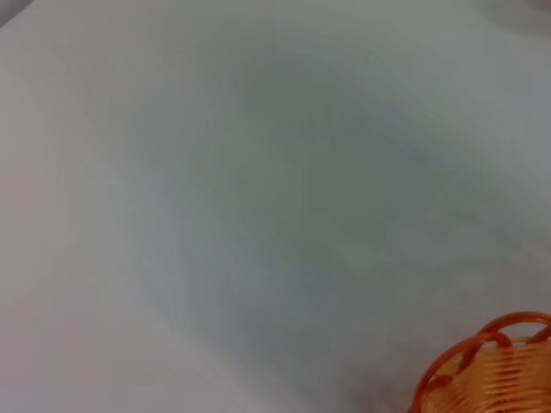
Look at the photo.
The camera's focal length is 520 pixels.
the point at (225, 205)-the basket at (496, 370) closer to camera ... The basket at (496, 370).
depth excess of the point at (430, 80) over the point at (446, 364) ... 6.1 centimeters.
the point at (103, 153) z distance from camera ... 25.4 centimeters.
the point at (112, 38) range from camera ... 28.0 centimeters.
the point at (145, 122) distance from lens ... 26.1 centimeters.
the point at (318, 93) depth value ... 26.8 centimeters.
